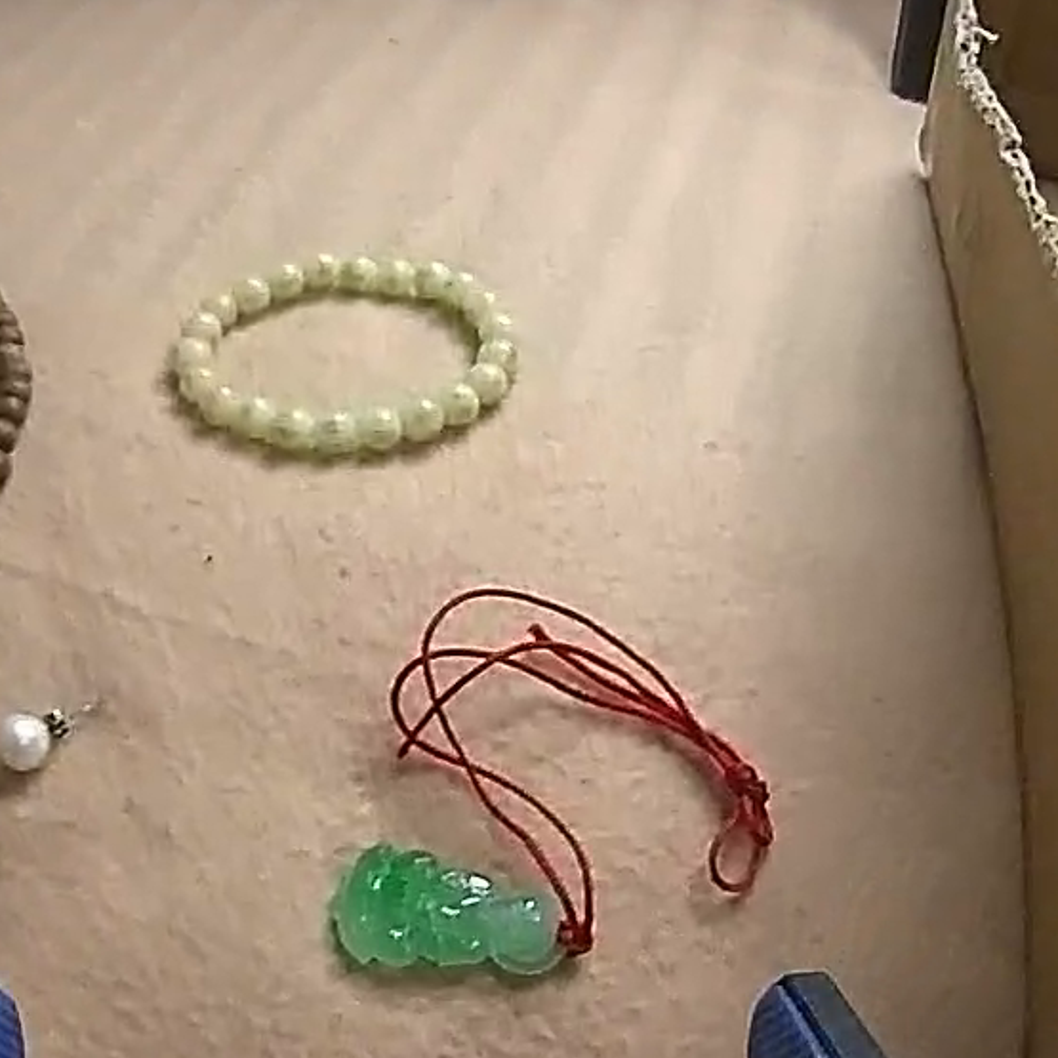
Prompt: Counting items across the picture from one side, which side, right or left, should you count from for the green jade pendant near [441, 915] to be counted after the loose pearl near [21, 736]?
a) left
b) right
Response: a

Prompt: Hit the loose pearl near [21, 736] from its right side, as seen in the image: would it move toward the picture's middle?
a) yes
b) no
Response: b

